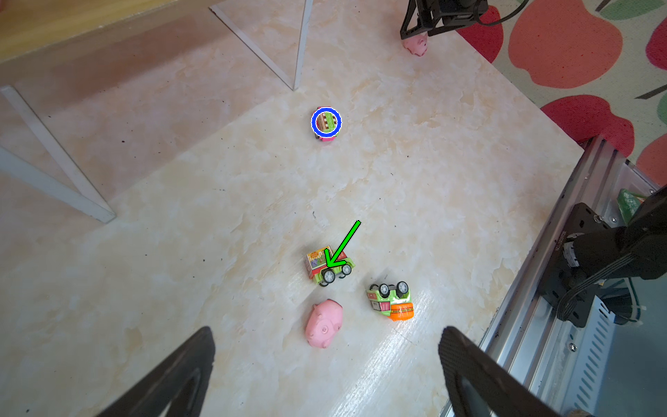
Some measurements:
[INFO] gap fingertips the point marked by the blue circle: 0.27 m
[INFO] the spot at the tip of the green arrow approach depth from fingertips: 0.14 m
